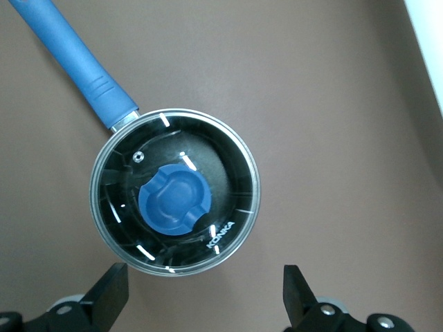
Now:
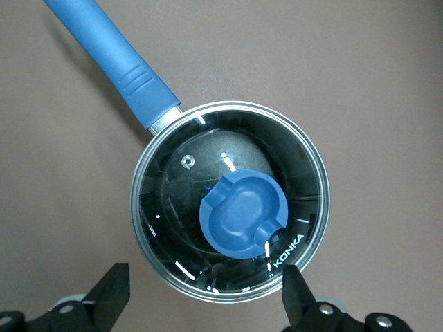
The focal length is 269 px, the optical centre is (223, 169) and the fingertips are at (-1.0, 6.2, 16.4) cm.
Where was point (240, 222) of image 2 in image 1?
[173, 207]
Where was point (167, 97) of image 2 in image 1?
[127, 103]
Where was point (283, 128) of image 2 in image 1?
[223, 134]
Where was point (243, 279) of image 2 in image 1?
[194, 258]
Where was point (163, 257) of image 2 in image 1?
[124, 241]
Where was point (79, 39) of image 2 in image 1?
[52, 52]
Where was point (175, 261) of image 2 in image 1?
[137, 244]
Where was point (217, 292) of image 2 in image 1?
[171, 268]
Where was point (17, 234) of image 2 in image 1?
out of view
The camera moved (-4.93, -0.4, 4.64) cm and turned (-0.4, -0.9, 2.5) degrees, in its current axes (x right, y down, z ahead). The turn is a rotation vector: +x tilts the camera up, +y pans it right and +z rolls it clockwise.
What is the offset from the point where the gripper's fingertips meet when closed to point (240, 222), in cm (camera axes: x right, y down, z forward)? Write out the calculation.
In image 1: (173, 207)
Lens distortion: small
With the camera's turn undone = (173, 207) rotated by (0.4, 0.9, -2.5) degrees = (179, 207)
Disparity in x = 179 - 240 = -61 px
Pixels from centre = 179 - 223 = -44 px
Depth = (focal length * move right - pixels from centre * move ahead) / disparity = (269 * (-4.93) - (-44) * 4.64) / (-61) = (-1326.17 - (-204.16)) / (-61) = -1122.01 / (-61) = 18.4 cm
Right of the camera = (x - centre x) * depth / focal length = (240 - 223) * 18.4 / 269 = 1.2 cm
Down from the camera = (y - centre y) * depth / focal length = (222 - 169) * 18.4 / 269 = 3.6 cm
From the fingertips = (right, down, depth) - fingertips = (1.2, 3.6, 18.4) - (-1.0, 6.2, 16.4) = (2.2, -2.6, 2.0) cm
Between the fingers? no
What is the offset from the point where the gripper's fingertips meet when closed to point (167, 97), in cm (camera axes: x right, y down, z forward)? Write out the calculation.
In image 1: (127, 103)
Lens distortion: small
With the camera's turn undone = (127, 103) rotated by (0.4, 0.9, -2.5) degrees = (129, 106)
Disparity in x = 129 - 167 = -38 px
Pixels from centre = 129 - 223 = -94 px
Depth = (focal length * move right - pixels from centre * move ahead) / disparity = (269 * (-4.93) - (-94) * 4.64) / (-38) = (-1326.17 - (-436.16)) / (-38) = -890.01 / (-38) = 23.4 cm
Right of the camera = (x - centre x) * depth / focal length = (167 - 223) * 23.4 / 269 = -4.9 cm
Down from the camera = (y - centre y) * depth / focal length = (97 - 169) * 23.4 / 269 = -6.3 cm
From the fingertips = (right, down, depth) - fingertips = (-4.9, -6.3, 23.4) - (-1.0, 6.2, 16.4) = (-3.9, -12.5, 7.0) cm
Between the fingers? no
